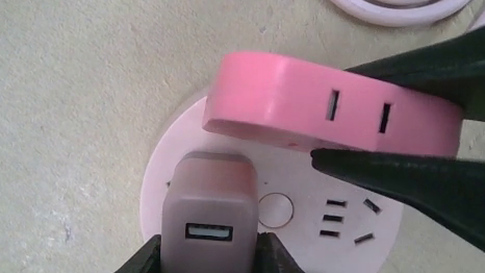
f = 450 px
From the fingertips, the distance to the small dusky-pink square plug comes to 3.4 centimeters.
